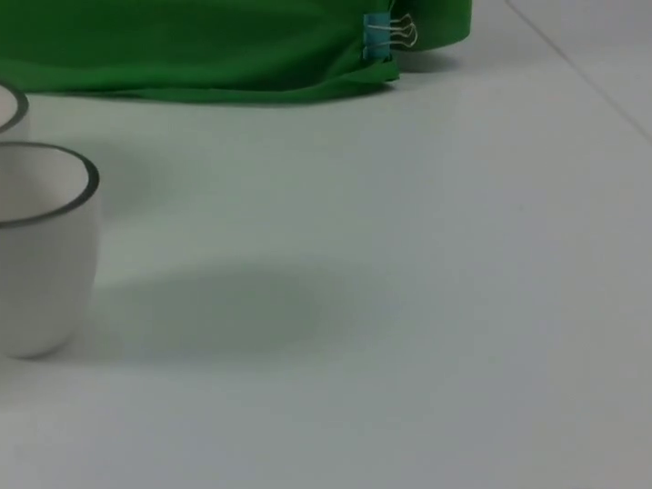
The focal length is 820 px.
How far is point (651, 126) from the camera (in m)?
0.609
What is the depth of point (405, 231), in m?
0.478
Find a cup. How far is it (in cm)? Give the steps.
Location: (0, 198)
Edge pixels: (1, 143), (1, 352)
Size in pixels = 352 - 143 = 209 px
Real size ≈ 9.4 cm
Distance from the camera = focal length · real size / size in pixels = 820 · 9.4 / 209 = 36.9 cm
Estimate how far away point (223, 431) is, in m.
0.340
